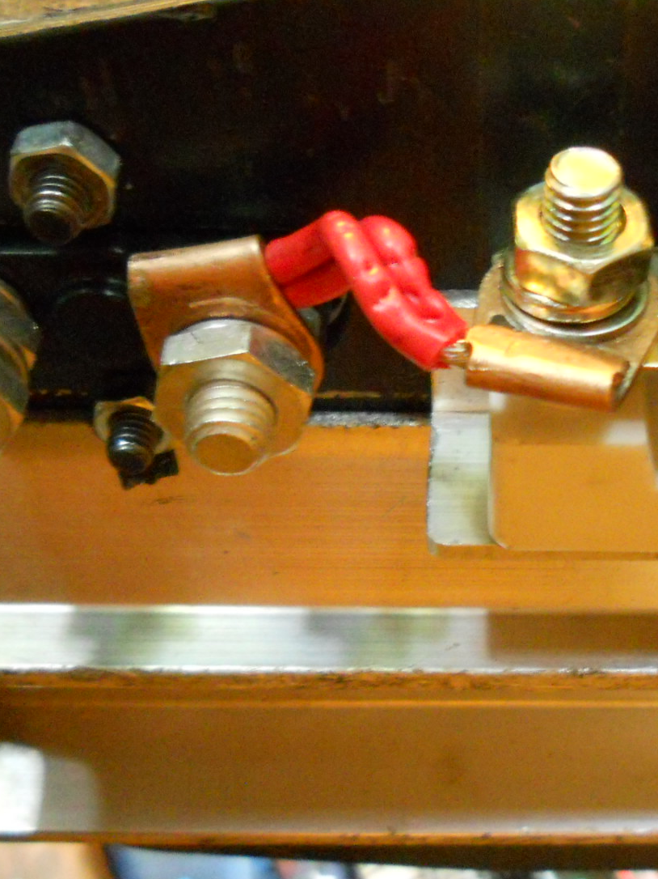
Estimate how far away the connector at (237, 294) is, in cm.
15.3
